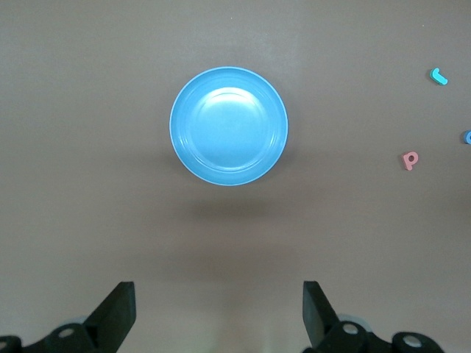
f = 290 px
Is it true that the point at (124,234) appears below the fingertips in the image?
no

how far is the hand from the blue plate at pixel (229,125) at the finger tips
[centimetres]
36.5 centimetres

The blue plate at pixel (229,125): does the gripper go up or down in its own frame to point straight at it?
up

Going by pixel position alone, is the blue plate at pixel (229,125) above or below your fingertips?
above

